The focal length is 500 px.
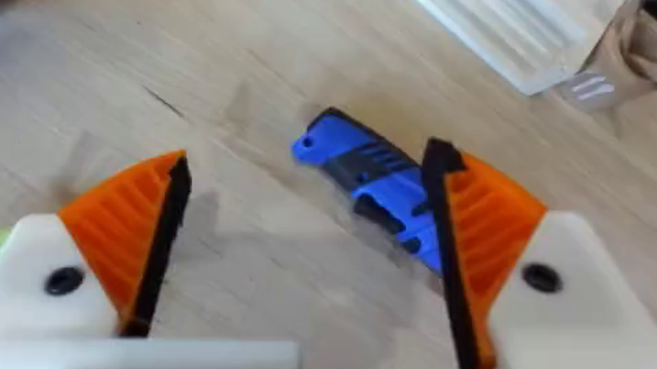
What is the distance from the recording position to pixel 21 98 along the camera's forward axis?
31.9 centimetres

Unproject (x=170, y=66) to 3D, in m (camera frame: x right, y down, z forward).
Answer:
(-0.114, -0.085, 0.352)

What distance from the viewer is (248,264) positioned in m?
0.339

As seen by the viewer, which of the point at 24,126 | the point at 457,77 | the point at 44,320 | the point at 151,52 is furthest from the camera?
the point at 457,77

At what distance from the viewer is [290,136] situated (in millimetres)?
366

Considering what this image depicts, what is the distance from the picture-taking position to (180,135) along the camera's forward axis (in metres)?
0.344

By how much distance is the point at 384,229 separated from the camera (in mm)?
371

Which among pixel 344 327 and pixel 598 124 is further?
pixel 598 124

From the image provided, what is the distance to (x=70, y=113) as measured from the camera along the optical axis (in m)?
0.326

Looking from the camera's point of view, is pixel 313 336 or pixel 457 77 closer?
pixel 313 336

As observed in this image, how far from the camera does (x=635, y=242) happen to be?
42.8cm

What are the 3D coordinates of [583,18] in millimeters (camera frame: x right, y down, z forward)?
(195, -128, 394)

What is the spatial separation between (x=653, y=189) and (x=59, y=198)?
0.466 m

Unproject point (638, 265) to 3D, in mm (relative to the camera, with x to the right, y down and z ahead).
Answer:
(246, 64, 424)

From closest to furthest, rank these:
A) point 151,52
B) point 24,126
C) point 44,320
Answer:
point 44,320 → point 24,126 → point 151,52

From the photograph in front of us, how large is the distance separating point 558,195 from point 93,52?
37.2 cm

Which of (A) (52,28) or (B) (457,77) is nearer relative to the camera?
(A) (52,28)

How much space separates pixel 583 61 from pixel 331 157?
21.2 cm

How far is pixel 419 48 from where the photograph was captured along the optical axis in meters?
0.412

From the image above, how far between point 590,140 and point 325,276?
0.259m

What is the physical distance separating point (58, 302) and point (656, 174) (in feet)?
1.584

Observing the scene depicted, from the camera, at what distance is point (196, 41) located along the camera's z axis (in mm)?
361
